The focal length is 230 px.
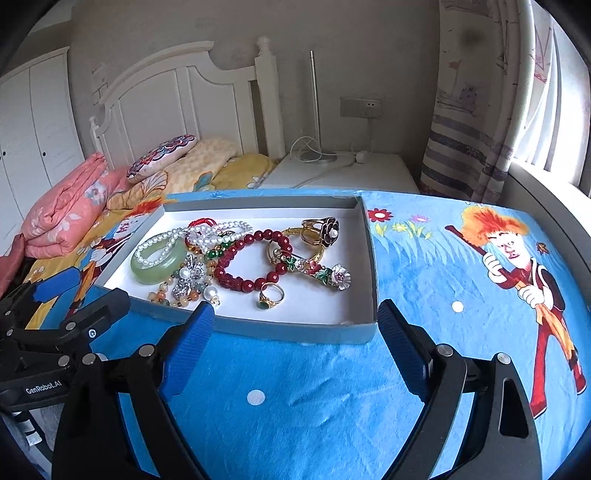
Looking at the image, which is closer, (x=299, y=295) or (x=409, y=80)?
(x=299, y=295)

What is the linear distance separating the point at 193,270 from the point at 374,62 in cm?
96.9

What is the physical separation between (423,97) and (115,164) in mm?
1969

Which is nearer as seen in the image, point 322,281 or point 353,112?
point 322,281

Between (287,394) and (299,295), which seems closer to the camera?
(287,394)

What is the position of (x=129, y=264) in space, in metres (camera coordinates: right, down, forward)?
(-0.218, 0.026, 0.237)

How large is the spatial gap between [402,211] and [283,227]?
16.1cm

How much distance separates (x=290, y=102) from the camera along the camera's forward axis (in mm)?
857

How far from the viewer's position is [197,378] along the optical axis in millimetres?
141

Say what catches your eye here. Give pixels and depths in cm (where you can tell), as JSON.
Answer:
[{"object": "dark red bead bracelet", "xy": [255, 259]}, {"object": "white pearl bracelet", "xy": [163, 240]}, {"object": "silver pearl brooch", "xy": [188, 277], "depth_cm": 20.5}, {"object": "green stone", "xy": [272, 295], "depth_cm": 19.6}, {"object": "green jade bangle", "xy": [157, 268]}, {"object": "shallow grey-blue tray", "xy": [296, 331], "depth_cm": 14.6}]

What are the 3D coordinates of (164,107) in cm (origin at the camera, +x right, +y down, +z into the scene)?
(-71.6, -73.7, 91.2)

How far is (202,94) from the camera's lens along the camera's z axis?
2.775ft

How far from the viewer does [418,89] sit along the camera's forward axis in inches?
26.62

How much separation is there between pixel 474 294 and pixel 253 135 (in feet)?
3.36

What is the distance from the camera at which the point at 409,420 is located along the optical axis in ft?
0.34

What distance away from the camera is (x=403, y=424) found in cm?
10.2

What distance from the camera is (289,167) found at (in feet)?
2.70

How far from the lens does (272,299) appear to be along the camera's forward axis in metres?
0.19
